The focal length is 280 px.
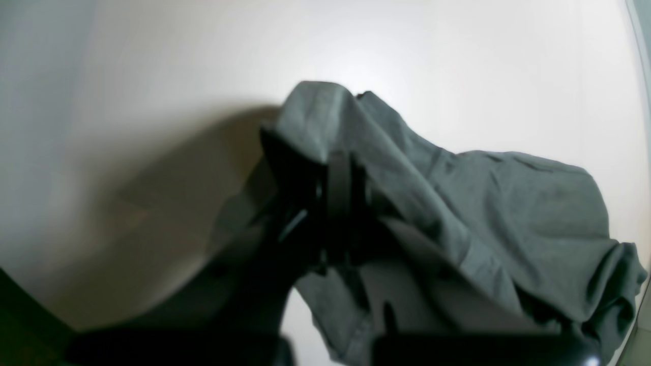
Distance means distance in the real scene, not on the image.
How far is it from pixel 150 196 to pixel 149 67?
0.058 meters

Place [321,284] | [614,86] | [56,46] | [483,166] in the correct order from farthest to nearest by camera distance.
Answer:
[614,86] → [483,166] → [321,284] → [56,46]

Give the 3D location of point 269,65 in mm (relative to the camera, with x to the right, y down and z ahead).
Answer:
(-33, -64, 148)

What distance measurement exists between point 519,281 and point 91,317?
0.305m

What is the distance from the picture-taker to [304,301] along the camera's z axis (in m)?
0.157

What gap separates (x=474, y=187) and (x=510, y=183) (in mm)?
48

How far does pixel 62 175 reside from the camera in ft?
0.366

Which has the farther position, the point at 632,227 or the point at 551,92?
the point at 632,227

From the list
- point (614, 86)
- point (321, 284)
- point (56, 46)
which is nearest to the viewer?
point (56, 46)

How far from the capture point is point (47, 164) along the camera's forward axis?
109 mm

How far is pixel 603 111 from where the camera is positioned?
1.139 ft

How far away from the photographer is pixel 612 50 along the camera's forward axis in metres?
0.353

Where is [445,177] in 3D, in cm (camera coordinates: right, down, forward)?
(8.5, -0.6, 20.4)

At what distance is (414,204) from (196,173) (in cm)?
13.5

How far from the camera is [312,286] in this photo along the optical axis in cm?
15.7

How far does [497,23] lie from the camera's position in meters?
0.235

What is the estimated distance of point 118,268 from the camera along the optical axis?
12.2 centimetres

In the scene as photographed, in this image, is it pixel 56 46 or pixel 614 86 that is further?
pixel 614 86

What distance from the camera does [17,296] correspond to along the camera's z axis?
10.7cm

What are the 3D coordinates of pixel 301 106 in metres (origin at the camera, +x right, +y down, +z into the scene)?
(-0.016, -0.044, 0.152)

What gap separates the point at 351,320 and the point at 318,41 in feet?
0.546

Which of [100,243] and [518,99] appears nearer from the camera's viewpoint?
[100,243]
